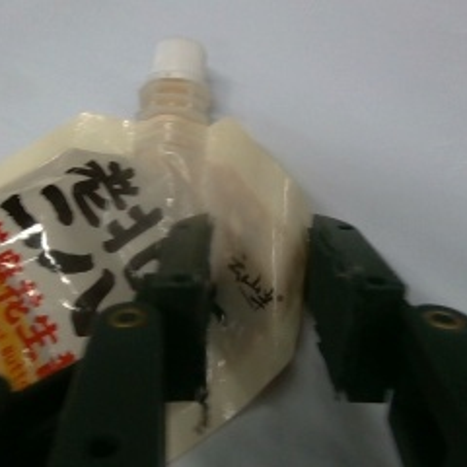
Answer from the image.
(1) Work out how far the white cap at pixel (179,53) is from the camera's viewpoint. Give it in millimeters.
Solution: around 126 mm
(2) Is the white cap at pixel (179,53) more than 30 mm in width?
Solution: no
